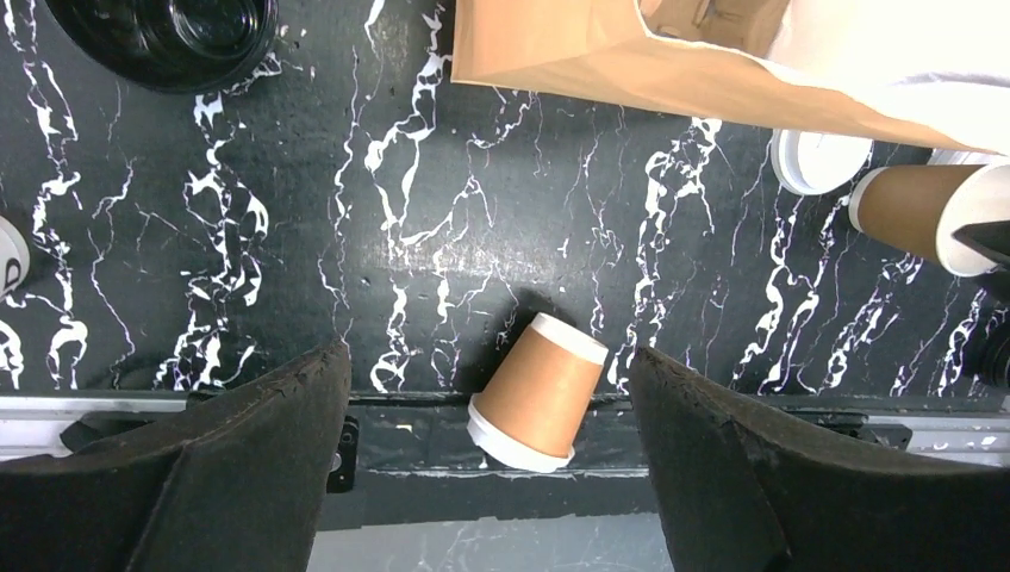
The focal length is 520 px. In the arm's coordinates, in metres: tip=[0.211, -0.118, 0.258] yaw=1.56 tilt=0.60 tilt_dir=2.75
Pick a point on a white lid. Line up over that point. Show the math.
White lid: pixel (503, 447)
Spot straight below the gripper: (409, 212)
Offset right in the picture: about 0.052 m
Offset up in the picture: about -0.157 m
Picture right, in the arm's axes = (cos(yaw), sin(yaw)) = (cos(1.56), sin(1.56)) = (0.011, 1.000)
Picture up, in the arm's axes = (-sin(yaw), cos(yaw)) = (-1.000, 0.011)
Move = offset right * picture right + offset up * picture up = 0.052 * (0.011, 1.000) + (-0.157) * (-1.000, 0.011) = (0.158, 0.050) m
Target = tip + move = (0.211, -0.118) + (0.158, 0.050) = (0.369, -0.068) m
Length of the move = sqrt(0.158^2 + 0.050^2) = 0.166 m
Lined up before the move (within 0.02 m)? 0.166 >= 0.02, so no
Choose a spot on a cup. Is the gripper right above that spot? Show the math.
Cup: pixel (528, 411)
Spot straight below the gripper: (409, 212)
Offset right in the picture: about 0.070 m
Offset up in the picture: about -0.134 m
Picture right, in the arm's axes = (cos(yaw), sin(yaw)) = (cos(1.56), sin(1.56)) = (0.011, 1.000)
Picture up, in the arm's axes = (-sin(yaw), cos(yaw)) = (-1.000, 0.011)
Move = offset right * picture right + offset up * picture up = 0.070 * (0.011, 1.000) + (-0.134) * (-1.000, 0.011) = (0.135, 0.069) m
Target = tip + move = (0.211, -0.118) + (0.135, 0.069) = (0.346, -0.049) m
Length of the move = sqrt(0.135^2 + 0.069^2) = 0.152 m
Lined up (within 0.02 m)? 0.152 >= 0.02, so no
